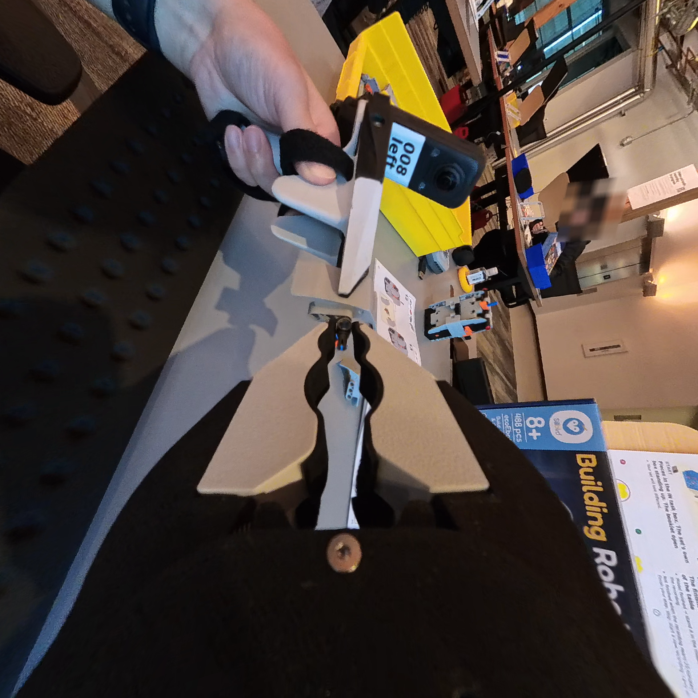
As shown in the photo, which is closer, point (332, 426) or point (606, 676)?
point (606, 676)

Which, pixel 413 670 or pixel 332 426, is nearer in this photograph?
pixel 413 670

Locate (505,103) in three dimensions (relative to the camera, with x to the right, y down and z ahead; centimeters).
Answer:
(148.0, -231.3, 276.2)

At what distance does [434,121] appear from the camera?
530 millimetres

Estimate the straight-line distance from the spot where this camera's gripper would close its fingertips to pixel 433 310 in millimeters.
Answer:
428

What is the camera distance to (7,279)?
13.9cm

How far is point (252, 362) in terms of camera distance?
10.10 inches

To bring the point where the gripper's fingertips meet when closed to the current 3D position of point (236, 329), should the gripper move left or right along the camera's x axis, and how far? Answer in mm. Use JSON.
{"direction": "left", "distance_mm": 94}

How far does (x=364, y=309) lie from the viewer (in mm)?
151

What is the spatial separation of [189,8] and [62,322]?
190 mm

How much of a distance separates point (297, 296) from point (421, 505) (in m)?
0.28

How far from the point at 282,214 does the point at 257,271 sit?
8.8 cm

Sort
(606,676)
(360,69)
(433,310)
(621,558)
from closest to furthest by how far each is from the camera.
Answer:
(606,676) < (621,558) < (360,69) < (433,310)

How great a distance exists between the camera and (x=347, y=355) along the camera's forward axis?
359 millimetres

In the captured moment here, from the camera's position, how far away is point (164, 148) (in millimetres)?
208

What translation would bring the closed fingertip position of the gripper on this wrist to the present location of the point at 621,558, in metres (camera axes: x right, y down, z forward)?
(0.279, 0.226, 0.145)

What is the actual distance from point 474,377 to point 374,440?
23.39 inches

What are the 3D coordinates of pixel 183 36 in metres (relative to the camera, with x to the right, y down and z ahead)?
(-0.100, -0.188, 0.176)

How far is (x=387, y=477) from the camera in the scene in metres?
0.07

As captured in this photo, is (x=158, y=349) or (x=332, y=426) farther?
(x=332, y=426)

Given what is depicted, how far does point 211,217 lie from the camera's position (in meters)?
0.23

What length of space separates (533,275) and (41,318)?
8.469ft

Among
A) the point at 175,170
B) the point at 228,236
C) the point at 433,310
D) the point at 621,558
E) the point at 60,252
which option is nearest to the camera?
the point at 60,252

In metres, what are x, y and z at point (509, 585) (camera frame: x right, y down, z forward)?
(0.025, 0.037, 0.046)

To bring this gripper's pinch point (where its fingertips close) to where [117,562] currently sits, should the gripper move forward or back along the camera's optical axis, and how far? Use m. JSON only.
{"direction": "back", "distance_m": 0.101}

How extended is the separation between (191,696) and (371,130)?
8.12 inches

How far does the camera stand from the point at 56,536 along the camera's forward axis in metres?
0.14
